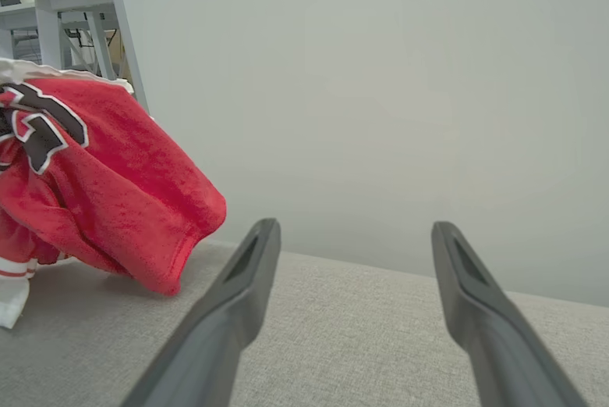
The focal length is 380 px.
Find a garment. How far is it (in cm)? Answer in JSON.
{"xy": [102, 196], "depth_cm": 30.2}
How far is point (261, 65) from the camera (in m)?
0.60
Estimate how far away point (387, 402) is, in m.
0.24
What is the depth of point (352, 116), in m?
0.57
